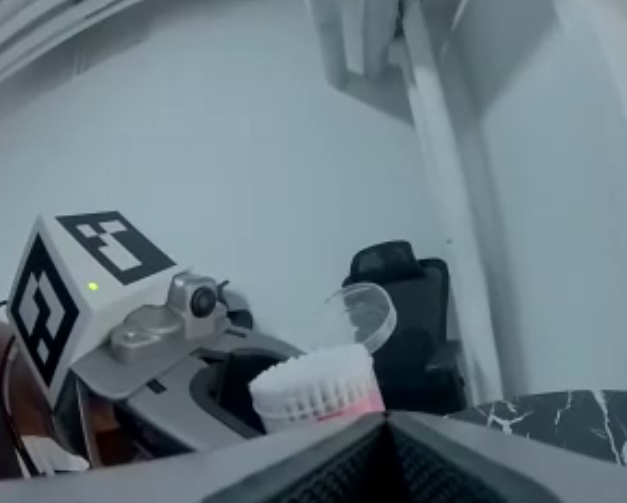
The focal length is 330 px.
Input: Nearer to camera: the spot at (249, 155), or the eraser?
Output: This photo doesn't show any eraser.
Input: Please verify whether the lens is less than 140 centimeters from the spot at (419, 62). (Y/N)
Output: Y
